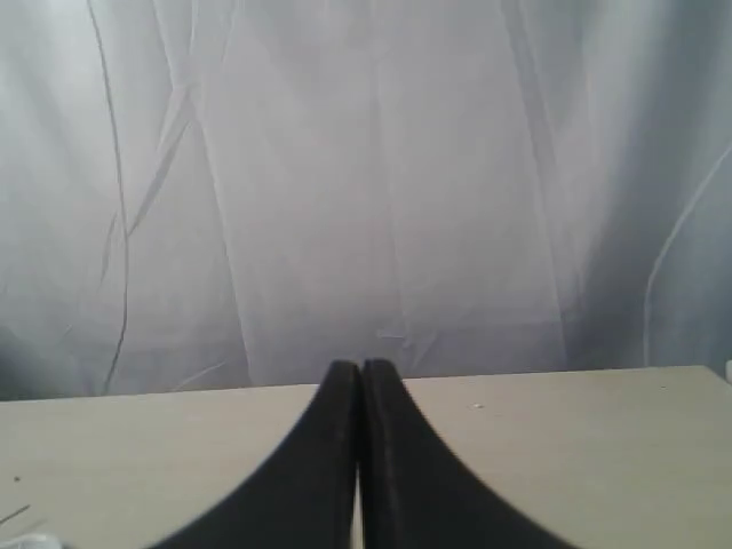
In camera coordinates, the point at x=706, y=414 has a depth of 23.0 in.
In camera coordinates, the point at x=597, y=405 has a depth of 24.4 in.
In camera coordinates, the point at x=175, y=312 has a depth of 34.2 in.
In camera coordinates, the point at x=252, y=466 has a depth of 21.7 in.
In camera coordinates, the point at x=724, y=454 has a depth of 20.3 in.
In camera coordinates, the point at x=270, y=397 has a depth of 27.4 in.
